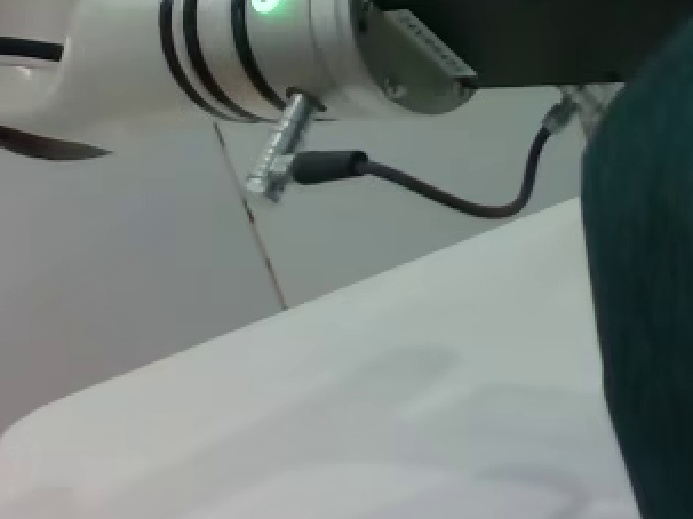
The estimated distance from the surface at (154, 449) to the surface at (195, 232) is 78.5 cm.
Looking at the surface at (44, 483) and the surface at (104, 286), the camera sits closer to the surface at (44, 483).
The distance from the camera to the surface at (346, 296) is 71.7 cm.
Comparing the surface at (195, 232) and the surface at (486, 26), the smaller distance from the camera belongs to the surface at (486, 26).
From the surface at (486, 26) to the surface at (104, 286) it is 109.7 cm.
